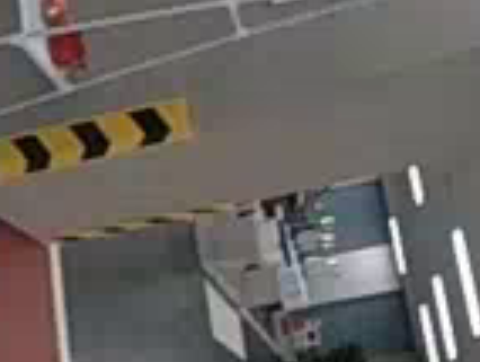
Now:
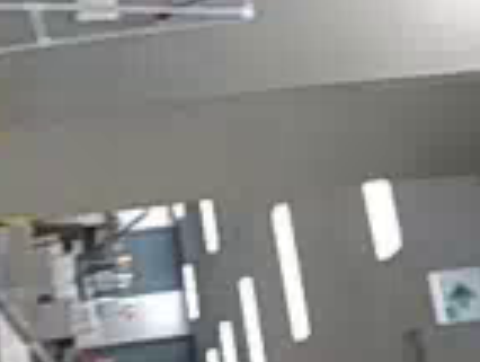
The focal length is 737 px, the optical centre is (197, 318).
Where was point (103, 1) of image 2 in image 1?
out of view
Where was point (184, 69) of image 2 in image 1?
[386, 39]
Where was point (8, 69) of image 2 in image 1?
[208, 65]
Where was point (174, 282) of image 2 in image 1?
[379, 237]
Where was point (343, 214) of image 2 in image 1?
out of view
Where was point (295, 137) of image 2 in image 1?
out of view
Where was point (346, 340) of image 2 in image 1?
out of view
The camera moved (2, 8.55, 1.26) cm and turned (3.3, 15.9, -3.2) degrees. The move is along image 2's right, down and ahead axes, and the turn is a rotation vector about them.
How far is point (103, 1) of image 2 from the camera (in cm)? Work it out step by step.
In image 1: out of view, so can't triangulate
Depth ≈ 217.6 cm
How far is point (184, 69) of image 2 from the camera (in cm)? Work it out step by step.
In image 1: (386, 39)
Lens distortion: small
With the camera's turn undone = (386, 39) rotated by (-3.3, -15.9, 3.2) degrees = (189, 100)
Parallax in y = 100 - 69 = 31 px
Pixels from centre = 100 - 318 = -218 px
Depth = (focal length * move down - pixels from centre * move ahead) / parallax = (737 * 8.55 - (-218) * 1.26) / 31 = (6301.35 - (-274.68)) / 31 = 6576.03 / 31 = 212.1 cm
